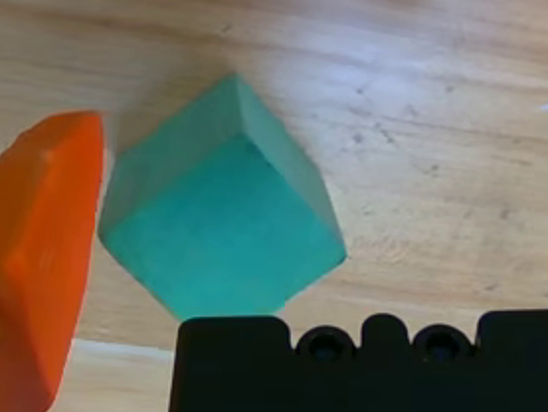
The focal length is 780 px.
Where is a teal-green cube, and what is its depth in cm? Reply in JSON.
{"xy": [216, 214], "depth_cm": 16.8}
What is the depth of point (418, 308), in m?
0.232
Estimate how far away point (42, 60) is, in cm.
19.5
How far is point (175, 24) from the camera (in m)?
0.195
